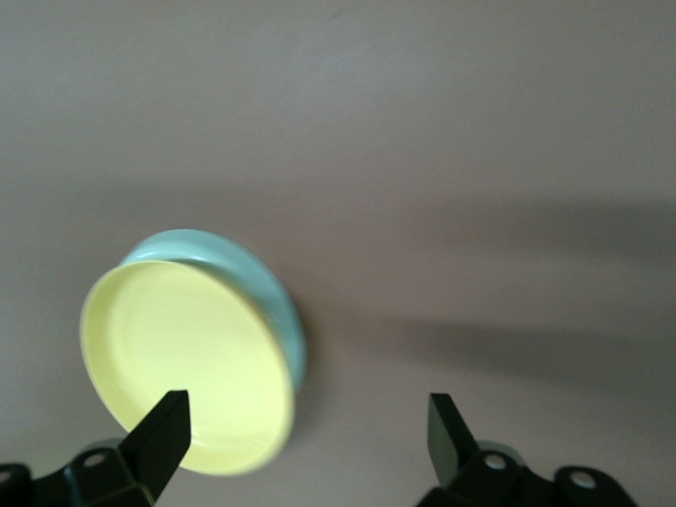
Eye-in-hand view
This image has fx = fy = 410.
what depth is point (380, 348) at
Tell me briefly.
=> About 28.7 centimeters.
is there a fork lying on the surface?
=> no, no fork
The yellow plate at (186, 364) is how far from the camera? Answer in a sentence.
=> Its depth is about 33.1 centimeters.
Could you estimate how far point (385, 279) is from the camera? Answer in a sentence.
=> The camera is 27.2 centimeters from point (385, 279).
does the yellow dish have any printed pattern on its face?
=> It has no printed pattern, just plain solid yellow.
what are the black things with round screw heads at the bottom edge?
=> gripper fingers
